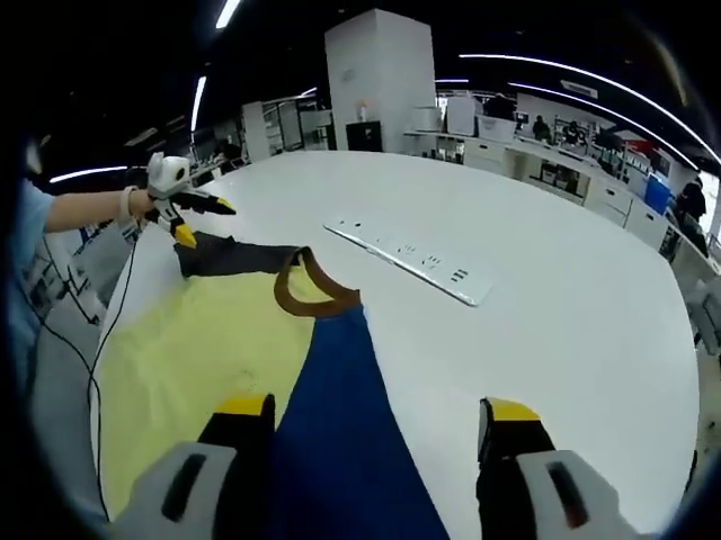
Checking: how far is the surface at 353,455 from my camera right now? About 13.8 cm.
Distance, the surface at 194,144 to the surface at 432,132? I'd say 567.0 cm.
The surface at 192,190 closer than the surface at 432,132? Yep
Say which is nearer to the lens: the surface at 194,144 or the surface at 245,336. Pretty sure it's the surface at 245,336.
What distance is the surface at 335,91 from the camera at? The depth is 226.8 cm.
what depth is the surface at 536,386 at It's roughly 15.9 cm from the lens.
